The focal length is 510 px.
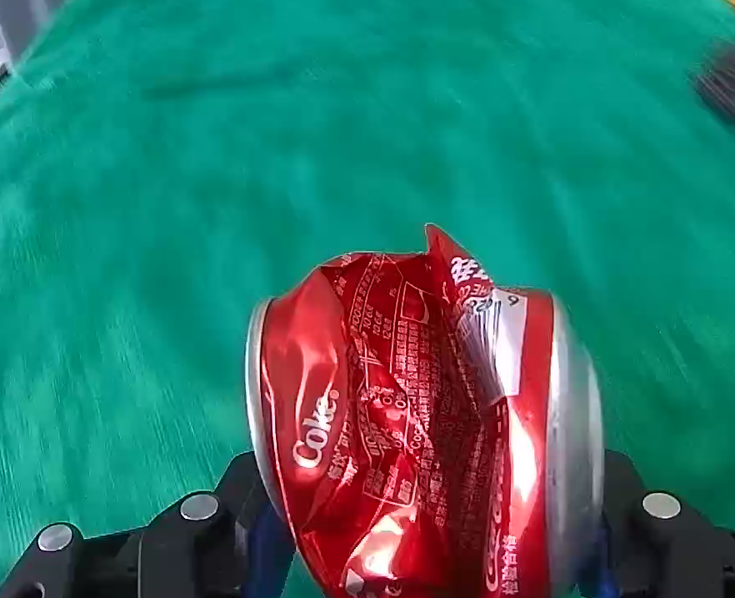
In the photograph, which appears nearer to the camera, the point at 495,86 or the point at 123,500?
the point at 123,500

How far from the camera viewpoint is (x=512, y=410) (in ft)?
0.226

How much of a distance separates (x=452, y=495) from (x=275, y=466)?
2.9 centimetres

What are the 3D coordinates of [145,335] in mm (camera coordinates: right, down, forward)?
(-76, 13, 162)

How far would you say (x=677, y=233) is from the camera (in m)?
0.182

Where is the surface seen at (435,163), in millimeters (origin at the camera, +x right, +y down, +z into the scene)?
(28, -57, 207)

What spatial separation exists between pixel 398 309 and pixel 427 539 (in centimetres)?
4.1

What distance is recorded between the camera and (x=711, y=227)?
0.604 ft

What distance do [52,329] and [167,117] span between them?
0.128 m

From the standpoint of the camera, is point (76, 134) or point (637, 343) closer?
point (637, 343)

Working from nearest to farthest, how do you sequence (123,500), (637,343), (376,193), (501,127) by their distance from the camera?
(123,500)
(637,343)
(376,193)
(501,127)

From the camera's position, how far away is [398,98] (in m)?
0.238

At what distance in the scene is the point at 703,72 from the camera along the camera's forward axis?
0.239 meters

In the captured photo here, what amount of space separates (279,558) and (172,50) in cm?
30.9

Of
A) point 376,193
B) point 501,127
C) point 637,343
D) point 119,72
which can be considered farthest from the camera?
point 119,72

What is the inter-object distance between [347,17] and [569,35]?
0.149 metres

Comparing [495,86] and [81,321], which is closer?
[81,321]

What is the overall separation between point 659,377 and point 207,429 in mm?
141

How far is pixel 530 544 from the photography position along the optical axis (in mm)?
63

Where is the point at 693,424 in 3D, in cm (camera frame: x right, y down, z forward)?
(10.0, 4.0, 13.2)

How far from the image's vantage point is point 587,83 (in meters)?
0.251

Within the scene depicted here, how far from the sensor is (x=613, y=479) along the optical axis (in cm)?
8.0

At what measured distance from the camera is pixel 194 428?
0.142 meters
